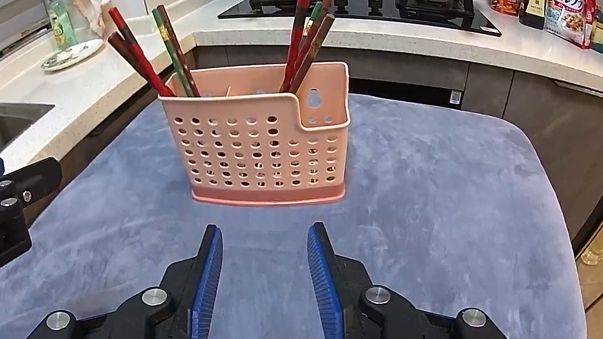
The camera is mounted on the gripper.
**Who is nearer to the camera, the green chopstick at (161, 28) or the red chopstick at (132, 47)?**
The red chopstick.

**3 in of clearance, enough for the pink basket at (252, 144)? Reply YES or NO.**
NO.

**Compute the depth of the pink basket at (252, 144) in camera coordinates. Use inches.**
13 in.

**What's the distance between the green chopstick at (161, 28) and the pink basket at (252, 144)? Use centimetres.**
16 cm.

